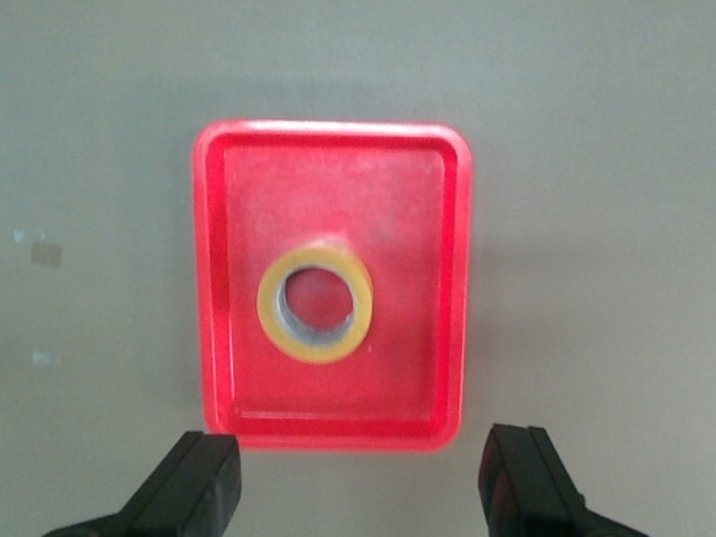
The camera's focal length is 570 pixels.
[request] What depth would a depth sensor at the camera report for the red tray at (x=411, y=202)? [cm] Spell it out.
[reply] fifty-six centimetres
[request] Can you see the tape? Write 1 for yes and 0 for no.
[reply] 1
